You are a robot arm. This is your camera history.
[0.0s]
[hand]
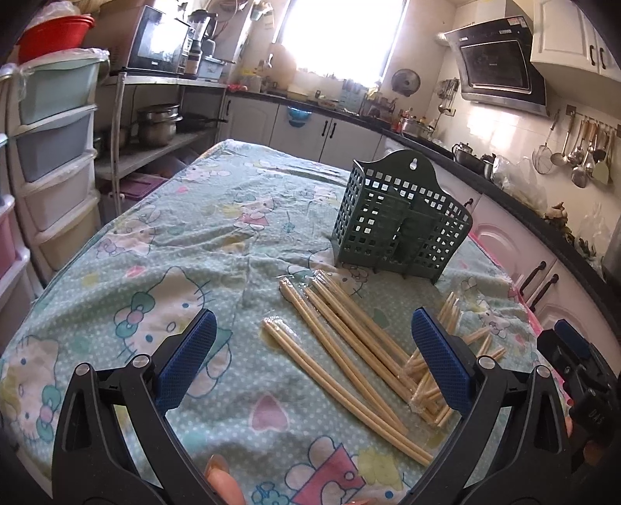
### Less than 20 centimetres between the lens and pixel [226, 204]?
no

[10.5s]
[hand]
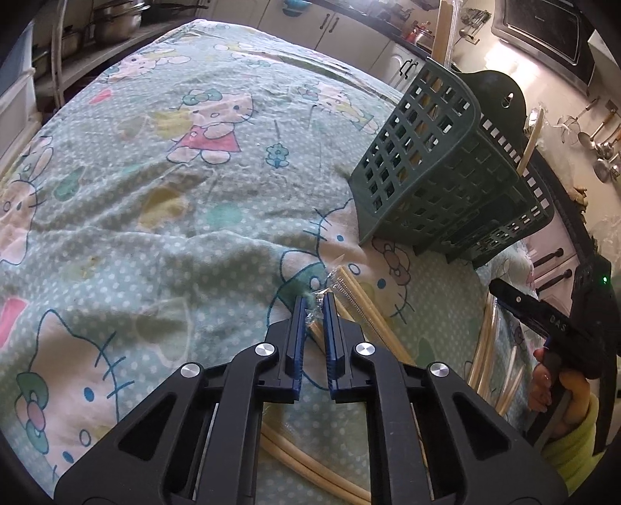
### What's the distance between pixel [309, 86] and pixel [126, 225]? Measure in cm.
roughly 28 centimetres

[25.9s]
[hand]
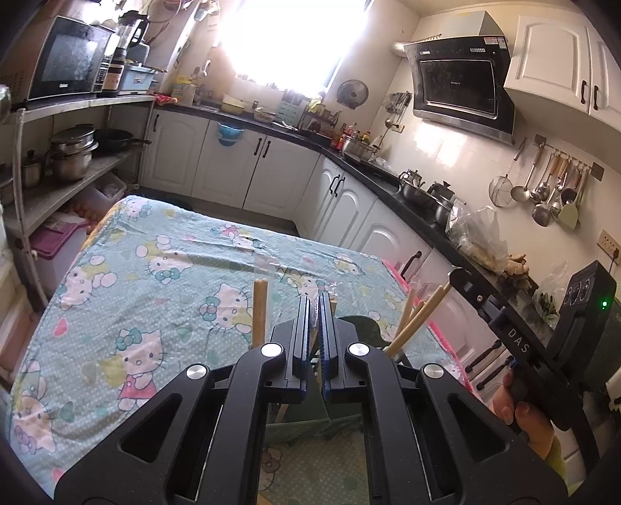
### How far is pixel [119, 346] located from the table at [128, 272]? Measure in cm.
roughly 14 centimetres

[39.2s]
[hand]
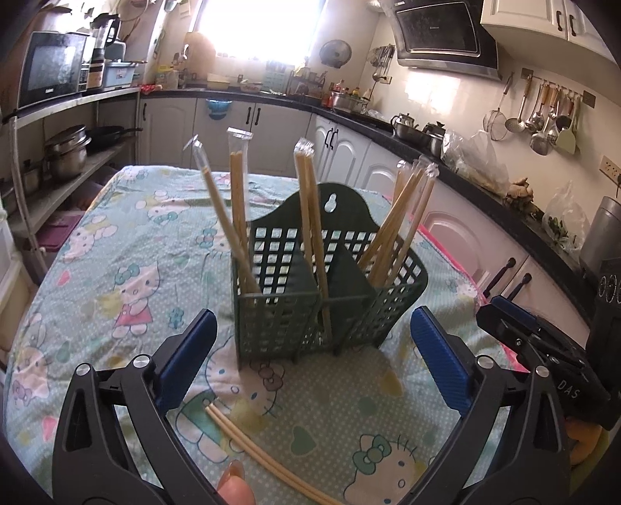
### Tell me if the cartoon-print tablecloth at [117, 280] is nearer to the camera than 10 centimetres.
no

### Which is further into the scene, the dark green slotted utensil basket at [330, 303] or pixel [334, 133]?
pixel [334, 133]

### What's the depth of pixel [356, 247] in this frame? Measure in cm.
roughly 26 centimetres

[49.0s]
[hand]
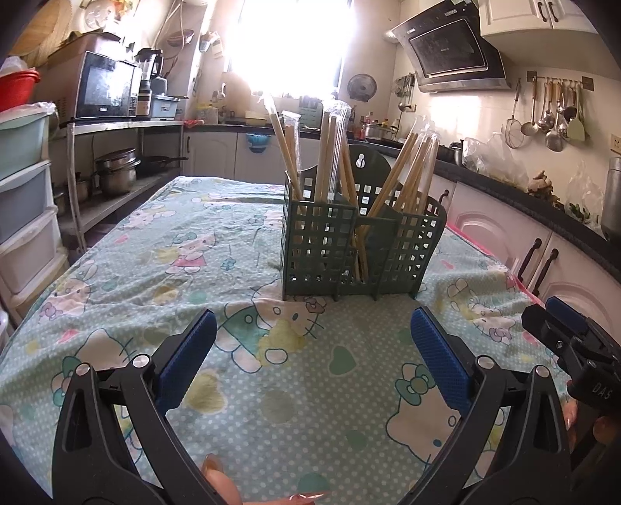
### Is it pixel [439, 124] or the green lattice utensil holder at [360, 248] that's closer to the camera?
the green lattice utensil holder at [360, 248]

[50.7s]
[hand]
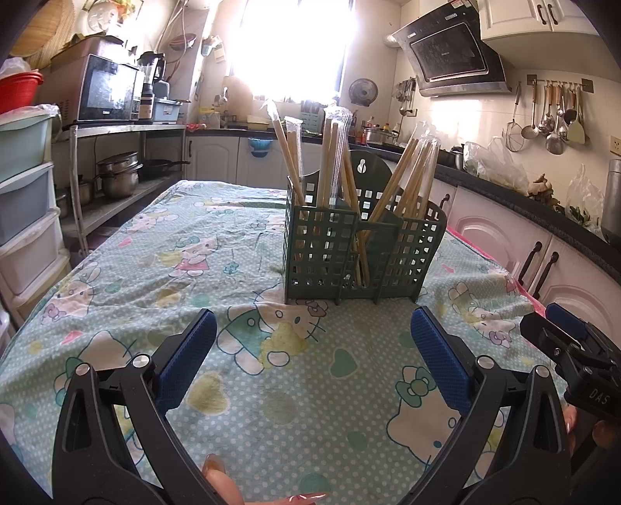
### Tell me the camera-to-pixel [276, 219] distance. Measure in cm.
roughly 46 centimetres

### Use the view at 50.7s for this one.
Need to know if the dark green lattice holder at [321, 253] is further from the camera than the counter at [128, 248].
no

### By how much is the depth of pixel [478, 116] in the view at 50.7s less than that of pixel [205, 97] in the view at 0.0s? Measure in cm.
41 centimetres

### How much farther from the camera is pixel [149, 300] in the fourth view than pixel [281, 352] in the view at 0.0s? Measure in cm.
5 centimetres

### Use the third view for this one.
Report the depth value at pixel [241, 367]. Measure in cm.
roughly 7 centimetres

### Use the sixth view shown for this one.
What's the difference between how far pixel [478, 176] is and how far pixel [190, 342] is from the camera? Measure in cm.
roughly 50 centimetres

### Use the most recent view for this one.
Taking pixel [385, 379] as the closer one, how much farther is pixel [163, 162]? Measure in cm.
roughly 121 centimetres

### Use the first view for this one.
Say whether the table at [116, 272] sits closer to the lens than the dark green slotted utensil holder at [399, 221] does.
yes

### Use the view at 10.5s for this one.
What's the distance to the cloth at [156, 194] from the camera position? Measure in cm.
roughly 12 centimetres

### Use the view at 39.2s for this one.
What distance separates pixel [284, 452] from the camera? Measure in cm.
roughly 15 centimetres

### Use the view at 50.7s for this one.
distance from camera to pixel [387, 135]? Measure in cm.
roughly 158 centimetres

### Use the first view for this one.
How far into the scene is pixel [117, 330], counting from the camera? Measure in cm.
roughly 14 centimetres

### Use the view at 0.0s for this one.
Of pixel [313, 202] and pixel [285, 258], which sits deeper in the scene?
pixel [313, 202]

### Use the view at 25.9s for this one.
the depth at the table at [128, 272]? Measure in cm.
roughly 31 centimetres

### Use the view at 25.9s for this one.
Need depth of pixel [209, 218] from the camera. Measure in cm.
roughly 55 centimetres

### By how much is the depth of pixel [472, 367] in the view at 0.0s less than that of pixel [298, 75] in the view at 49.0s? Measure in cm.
184 centimetres

